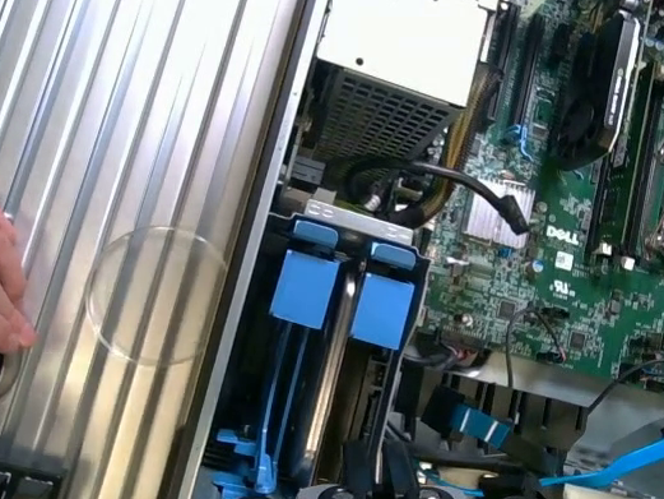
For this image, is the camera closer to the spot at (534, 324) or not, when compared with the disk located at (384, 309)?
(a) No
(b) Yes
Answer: a
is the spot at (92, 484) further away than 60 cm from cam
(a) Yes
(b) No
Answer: b
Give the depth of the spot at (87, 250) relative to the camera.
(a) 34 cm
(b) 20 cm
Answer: a
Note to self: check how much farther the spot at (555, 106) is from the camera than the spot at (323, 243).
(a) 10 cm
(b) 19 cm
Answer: b
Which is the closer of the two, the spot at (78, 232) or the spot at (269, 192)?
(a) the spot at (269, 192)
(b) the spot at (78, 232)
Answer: a
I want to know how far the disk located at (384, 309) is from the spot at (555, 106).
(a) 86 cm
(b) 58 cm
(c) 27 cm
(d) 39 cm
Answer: c
